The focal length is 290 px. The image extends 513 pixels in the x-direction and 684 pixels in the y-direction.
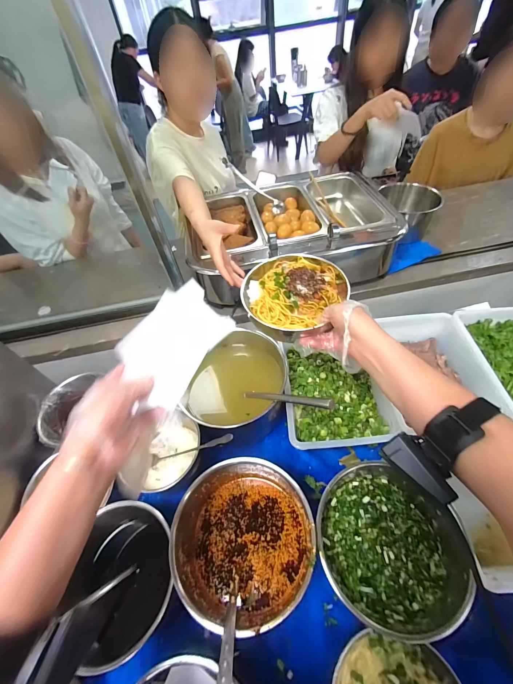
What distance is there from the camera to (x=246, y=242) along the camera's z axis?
78.7 centimetres

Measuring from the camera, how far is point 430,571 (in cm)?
42.5

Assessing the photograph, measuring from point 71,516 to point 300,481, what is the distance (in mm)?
396

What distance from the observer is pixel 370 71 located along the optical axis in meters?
0.987

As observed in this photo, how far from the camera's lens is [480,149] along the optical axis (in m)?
1.111

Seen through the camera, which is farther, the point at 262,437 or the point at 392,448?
the point at 262,437

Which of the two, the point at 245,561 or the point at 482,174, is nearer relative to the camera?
the point at 245,561

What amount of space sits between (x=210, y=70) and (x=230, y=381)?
91.9 centimetres

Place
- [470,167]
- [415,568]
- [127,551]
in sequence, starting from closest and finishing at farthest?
[415,568]
[127,551]
[470,167]

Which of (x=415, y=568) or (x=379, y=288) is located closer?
(x=415, y=568)

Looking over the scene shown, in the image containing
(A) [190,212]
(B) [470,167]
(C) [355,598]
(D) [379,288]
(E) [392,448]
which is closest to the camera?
(E) [392,448]

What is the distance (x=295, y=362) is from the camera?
642 millimetres

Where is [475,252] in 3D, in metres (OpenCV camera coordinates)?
(0.637, -0.261, 0.838)

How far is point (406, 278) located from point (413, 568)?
2.150ft

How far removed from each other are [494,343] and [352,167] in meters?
0.896

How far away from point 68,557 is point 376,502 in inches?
17.84

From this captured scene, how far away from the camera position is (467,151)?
1.122 metres

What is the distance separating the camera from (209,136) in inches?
40.30

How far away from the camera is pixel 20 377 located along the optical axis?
543 mm

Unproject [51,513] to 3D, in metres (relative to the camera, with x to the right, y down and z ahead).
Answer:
(-0.166, 0.139, 0.233)

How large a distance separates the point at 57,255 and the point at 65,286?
0.134 m

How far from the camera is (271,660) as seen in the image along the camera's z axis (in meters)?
0.396

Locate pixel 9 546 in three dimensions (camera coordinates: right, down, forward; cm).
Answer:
(-18.9, 15.6, 22.0)
